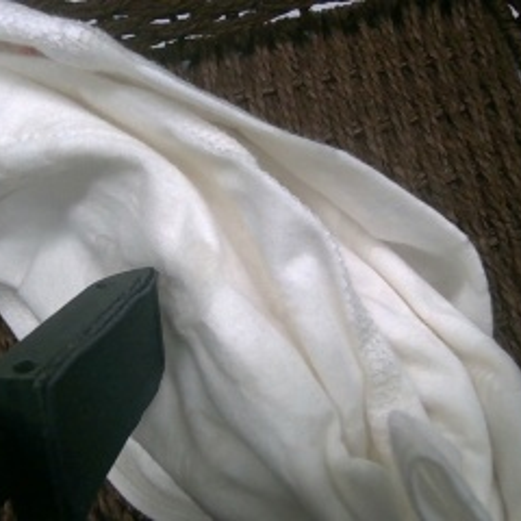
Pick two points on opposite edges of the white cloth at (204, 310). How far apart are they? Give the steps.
Physical span ≈ 8.2 cm
Endpoints: (117, 486), (292, 134)
Apparent span = √((292 − 117)² + (486 − 134)²) = 393 px
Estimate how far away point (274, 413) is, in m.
0.075
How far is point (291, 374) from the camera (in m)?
0.078
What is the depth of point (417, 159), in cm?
16.3
